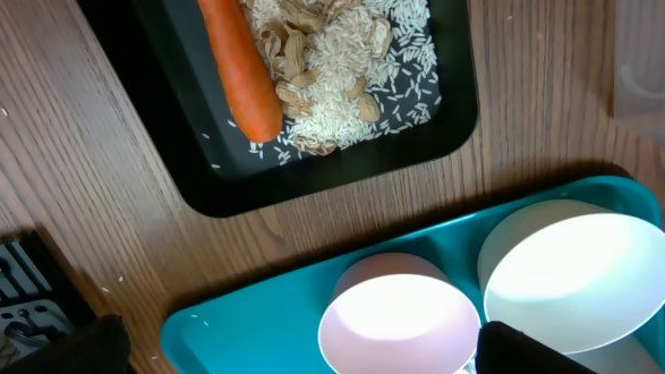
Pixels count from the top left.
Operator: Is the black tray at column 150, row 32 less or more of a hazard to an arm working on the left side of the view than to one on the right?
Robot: more
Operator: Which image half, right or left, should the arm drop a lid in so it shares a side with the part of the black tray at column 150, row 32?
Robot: left
